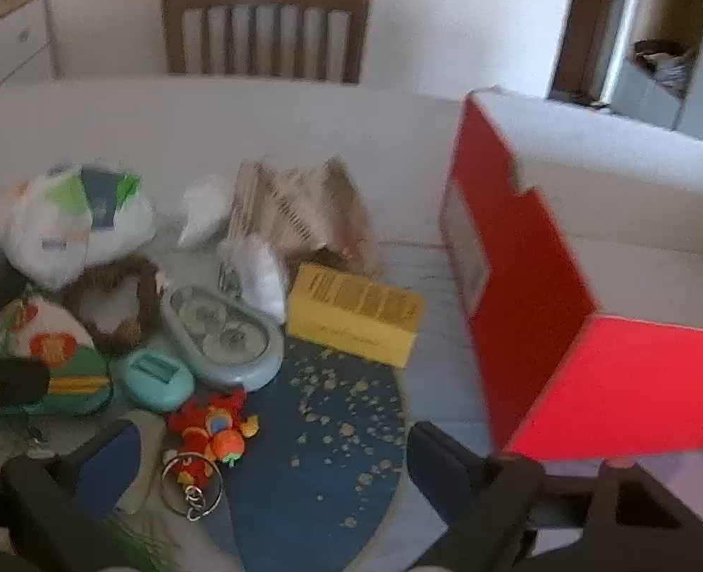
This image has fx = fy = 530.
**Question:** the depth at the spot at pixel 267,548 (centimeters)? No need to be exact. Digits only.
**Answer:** 21

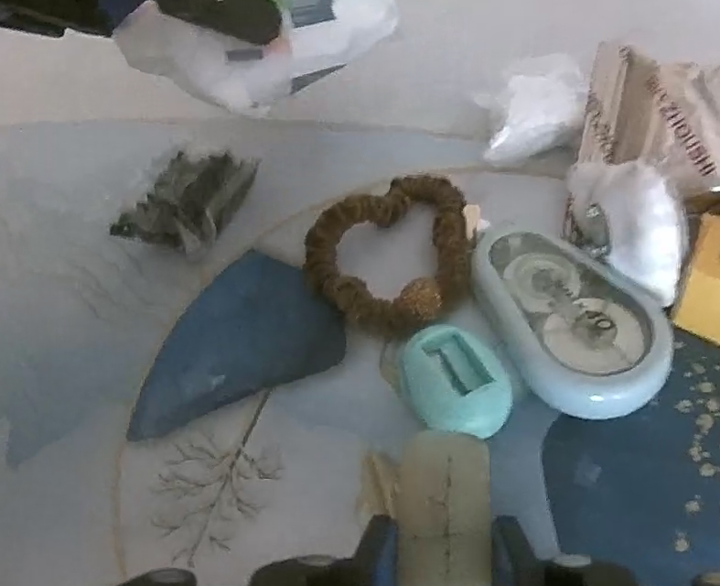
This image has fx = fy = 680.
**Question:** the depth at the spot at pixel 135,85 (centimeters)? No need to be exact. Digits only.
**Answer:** 39

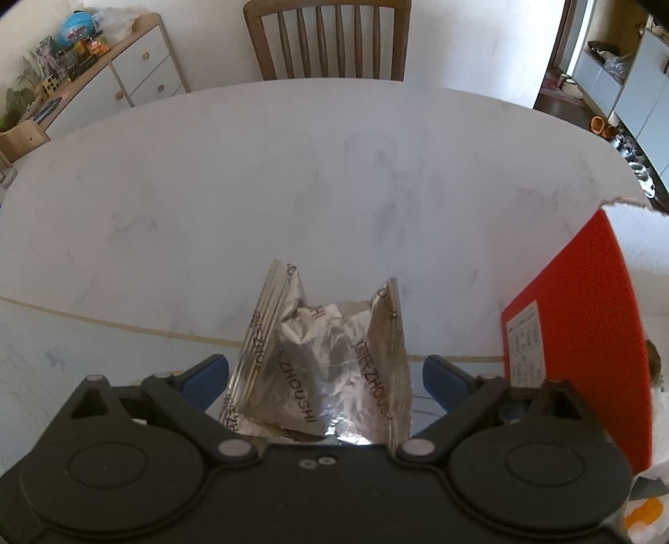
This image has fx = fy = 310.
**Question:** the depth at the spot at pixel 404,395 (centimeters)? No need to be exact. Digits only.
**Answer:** 14

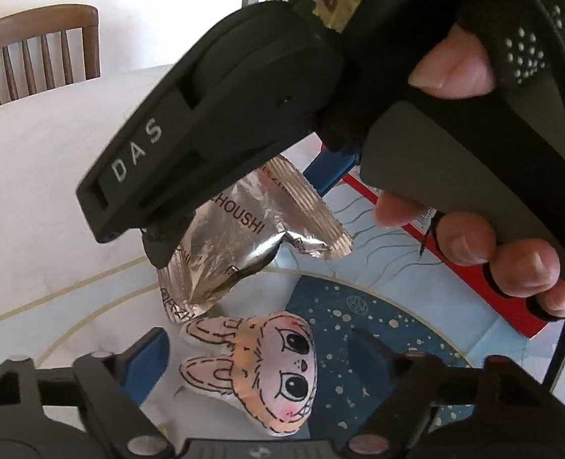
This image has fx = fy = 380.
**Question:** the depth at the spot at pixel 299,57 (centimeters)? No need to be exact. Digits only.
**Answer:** 7

